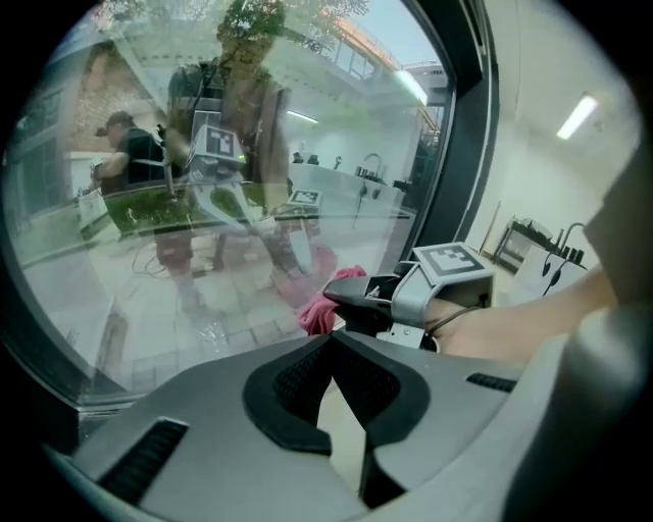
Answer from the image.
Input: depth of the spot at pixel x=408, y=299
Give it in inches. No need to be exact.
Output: The depth is 5 in.
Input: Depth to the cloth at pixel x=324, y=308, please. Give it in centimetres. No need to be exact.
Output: It's about 19 cm away.
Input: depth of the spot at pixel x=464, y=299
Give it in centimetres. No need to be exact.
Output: The spot at pixel x=464, y=299 sits about 11 cm away.
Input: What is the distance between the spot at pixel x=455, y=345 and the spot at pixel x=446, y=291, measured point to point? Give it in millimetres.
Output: They're about 49 mm apart.
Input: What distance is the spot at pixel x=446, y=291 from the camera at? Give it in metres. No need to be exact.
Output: Depth: 0.12 m.
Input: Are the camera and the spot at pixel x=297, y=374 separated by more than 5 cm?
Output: Yes
